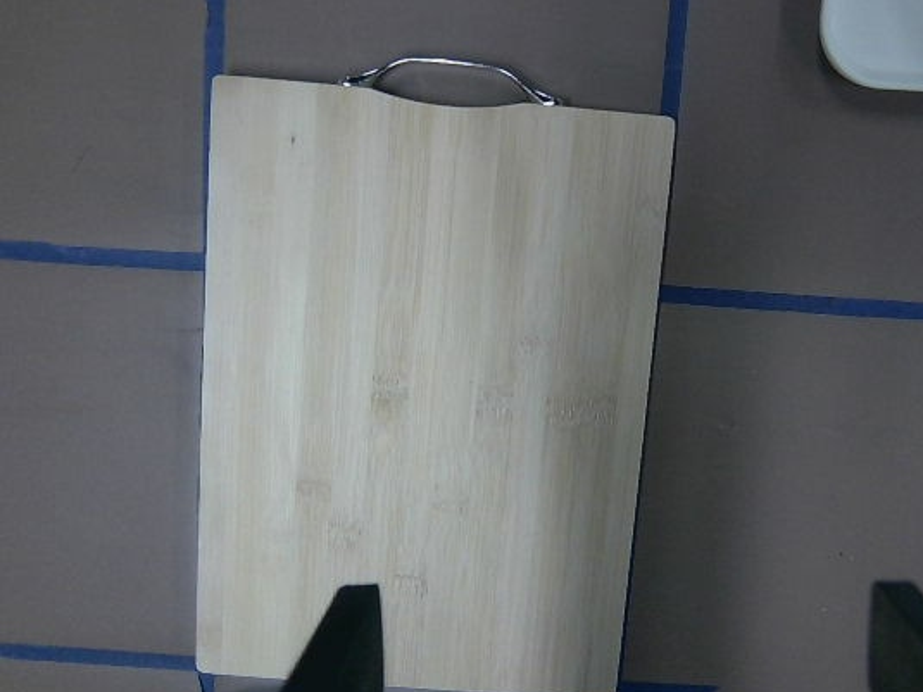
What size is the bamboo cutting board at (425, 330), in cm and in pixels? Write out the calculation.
Physical size ~ 32.8 cm
Edges: (395, 685), (444, 107)
Size in the image = sqrt((444 - 395)**2 + (685 - 107)**2) = 580 px
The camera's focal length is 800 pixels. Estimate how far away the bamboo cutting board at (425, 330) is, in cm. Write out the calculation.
Distance = focal length * physical size / size in the image = 800 * 32.8 / 580 = 45.2 cm
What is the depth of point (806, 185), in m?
0.438
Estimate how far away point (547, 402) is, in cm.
44.4
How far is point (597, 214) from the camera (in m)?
0.431
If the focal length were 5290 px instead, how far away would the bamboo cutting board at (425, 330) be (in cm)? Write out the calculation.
Distance = focal length * physical size / size in the image = 5290 * 32.8 / 580 = 299.2 cm
